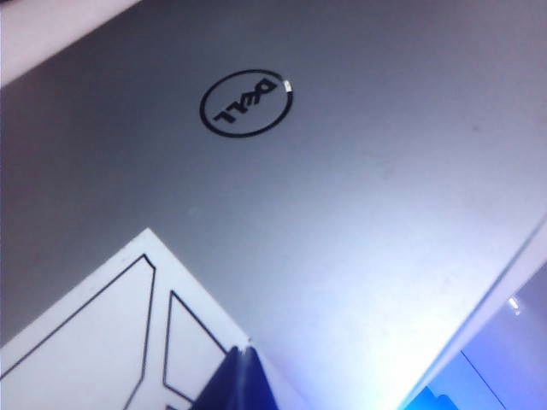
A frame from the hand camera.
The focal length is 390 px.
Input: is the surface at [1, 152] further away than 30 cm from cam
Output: nope
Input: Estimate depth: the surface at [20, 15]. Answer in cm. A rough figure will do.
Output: It's about 22 cm away.
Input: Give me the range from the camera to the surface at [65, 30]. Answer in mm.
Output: Close to 219 mm.
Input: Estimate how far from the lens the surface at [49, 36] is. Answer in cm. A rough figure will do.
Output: Its depth is about 22 cm.
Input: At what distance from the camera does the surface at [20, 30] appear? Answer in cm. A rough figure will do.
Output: The surface at [20, 30] sits about 22 cm away.
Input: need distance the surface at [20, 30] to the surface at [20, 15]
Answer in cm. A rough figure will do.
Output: About 1 cm, straight-line.
